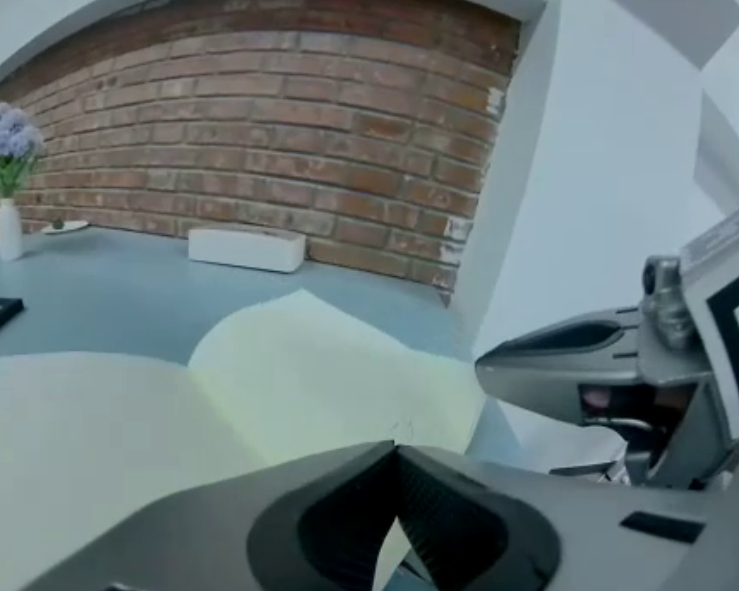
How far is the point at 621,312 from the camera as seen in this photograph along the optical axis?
0.114m

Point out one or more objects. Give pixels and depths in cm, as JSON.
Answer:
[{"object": "pale blue bench", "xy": [362, 278], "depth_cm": 55.0}, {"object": "brick wall", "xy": [278, 113], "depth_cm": 50.3}]

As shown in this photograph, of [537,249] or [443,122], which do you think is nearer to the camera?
[537,249]

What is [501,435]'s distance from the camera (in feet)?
0.641

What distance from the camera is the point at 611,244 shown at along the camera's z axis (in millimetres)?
344

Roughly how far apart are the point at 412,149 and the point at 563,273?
390mm

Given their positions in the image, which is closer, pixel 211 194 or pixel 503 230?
pixel 503 230

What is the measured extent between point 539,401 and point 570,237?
0.376 meters

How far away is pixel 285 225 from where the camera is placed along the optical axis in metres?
0.581

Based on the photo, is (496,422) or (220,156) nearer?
(496,422)

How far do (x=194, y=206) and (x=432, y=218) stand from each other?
0.578 m

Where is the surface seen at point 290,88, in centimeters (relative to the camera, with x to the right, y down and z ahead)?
(-18.0, -45.5, 48.3)

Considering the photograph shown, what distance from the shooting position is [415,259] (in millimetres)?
584

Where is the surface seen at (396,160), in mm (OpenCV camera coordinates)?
(54, -291, 520)

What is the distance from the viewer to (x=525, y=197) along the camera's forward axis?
0.346 m

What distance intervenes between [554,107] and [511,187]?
15.1 cm

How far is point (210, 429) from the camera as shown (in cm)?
13.9

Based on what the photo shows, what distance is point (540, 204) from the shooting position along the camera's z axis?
0.344 metres
